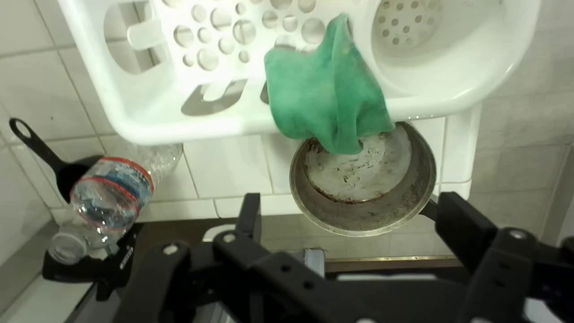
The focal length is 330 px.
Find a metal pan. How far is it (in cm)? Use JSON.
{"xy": [361, 192], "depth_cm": 43.0}
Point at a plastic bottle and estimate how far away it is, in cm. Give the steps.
Position in the image: (112, 192)
Edge pixels: (83, 176), (137, 216)
Size in the image = √((137 − 83)² + (216 − 176)²) = 67 px
Physical size ≈ 6.0 cm
Depth = focal length × physical size ÷ size in the image = 330 × 6.0 ÷ 67 = 29.6 cm
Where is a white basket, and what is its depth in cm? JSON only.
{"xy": [443, 47], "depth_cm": 30.4}
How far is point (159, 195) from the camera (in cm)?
47.8
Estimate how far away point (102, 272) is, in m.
0.480
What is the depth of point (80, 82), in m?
0.398
